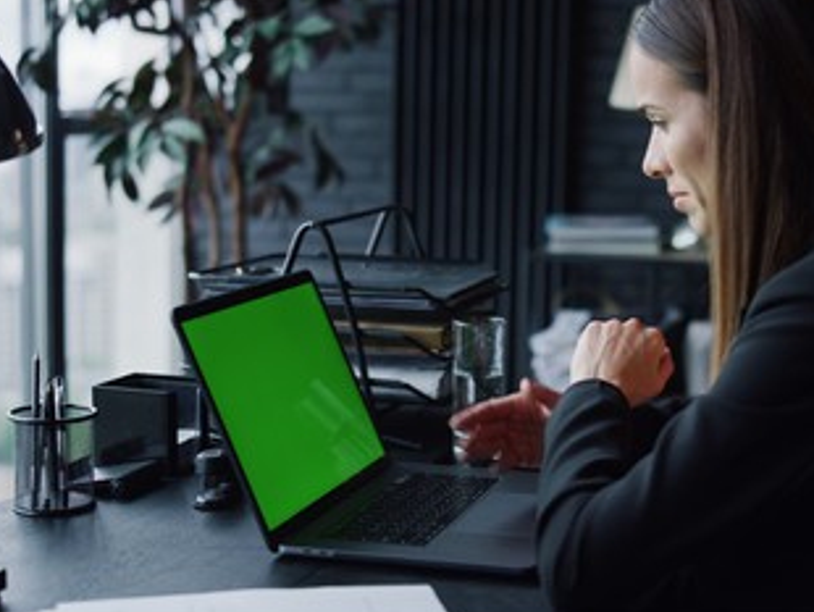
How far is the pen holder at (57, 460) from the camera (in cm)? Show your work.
Edges: (67, 403), (67, 515)
Actual span across the view ≈ 12.1 cm
Span in the image = 515 - 403 = 112 px
Focal length ≈ 1580 px
Distance from the camera = focal length × actual span / span in the image = 1580 × 12.1 / 112 = 170.7 cm
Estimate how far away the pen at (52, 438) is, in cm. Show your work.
Edges: (52, 378), (52, 509)
Actual span across the view ≈ 14.1 cm
Span in the image = 509 - 378 = 131 px
Distance from the camera = focal length × actual span / span in the image = 1580 × 14.1 / 131 = 170.1 cm
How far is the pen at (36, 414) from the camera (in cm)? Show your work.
Edges: (37, 353), (36, 507)
Actual span across the view ≈ 16.7 cm
Span in the image = √((37 - 36)² + (507 - 353)²) = 154 px
Distance from the camera = focal length × actual span / span in the image = 1580 × 16.7 / 154 = 171.3 cm
